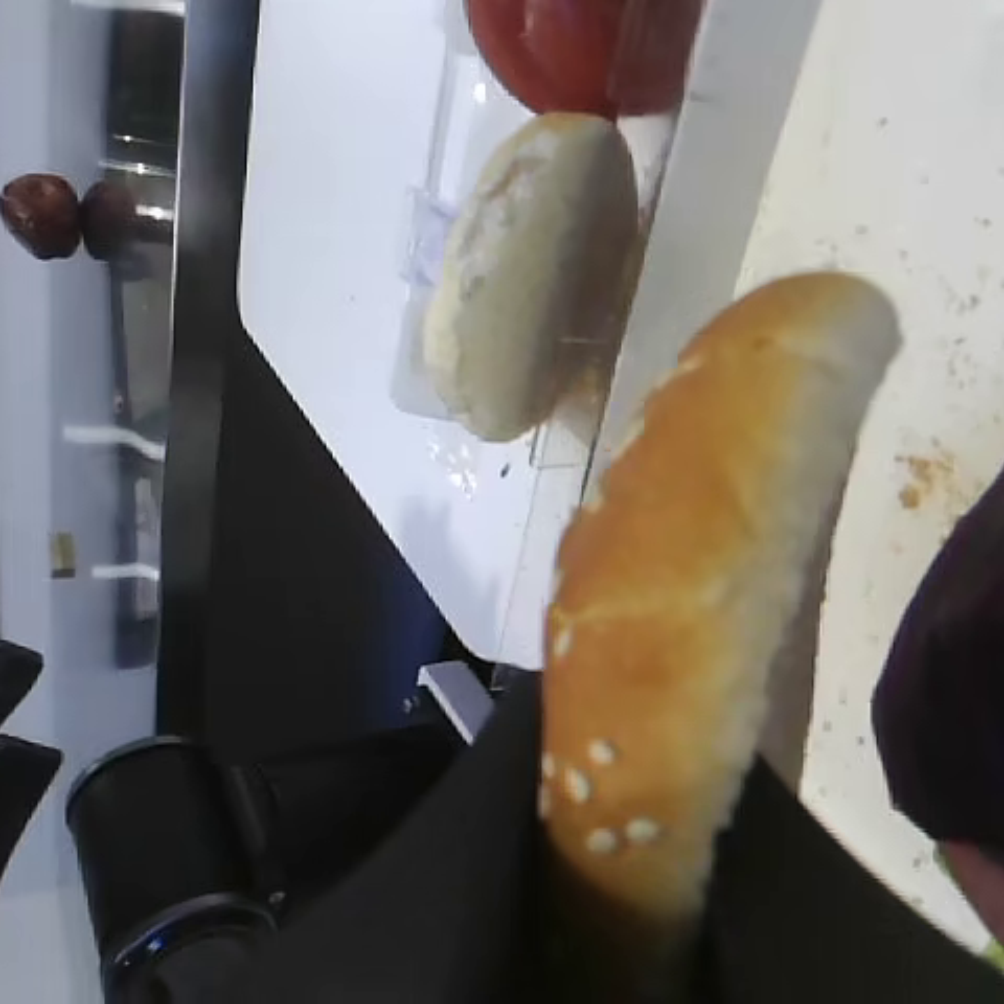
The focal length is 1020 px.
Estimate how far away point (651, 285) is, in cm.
25.3
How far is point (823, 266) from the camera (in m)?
0.233
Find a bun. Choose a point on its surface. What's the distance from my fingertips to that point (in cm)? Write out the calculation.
Where the fingertips would meet: pixel (615, 753), depth ≈ 11.9 cm
Bun: pixel (542, 235), depth ≈ 24.4 cm
Forward = object depth − fingertip depth = 24.4 − 11.9 = 12.5 cm
Right of the fingertips ≈ -1.7 cm
Down from the fingertips ≈ -8.9 cm
Total distance = √(forward² + right² + down²) = √(12.5² + (-1.7)² + (-8.9)²) = 15.4 cm
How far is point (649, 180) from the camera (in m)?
0.276
